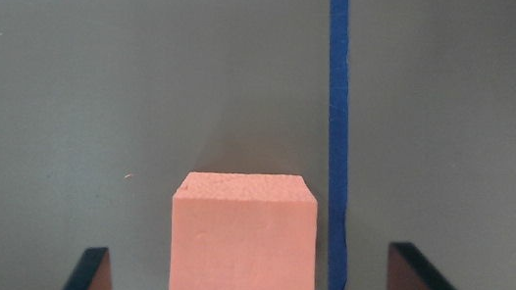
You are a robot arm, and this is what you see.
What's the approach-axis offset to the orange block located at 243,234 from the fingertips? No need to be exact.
About 2cm.
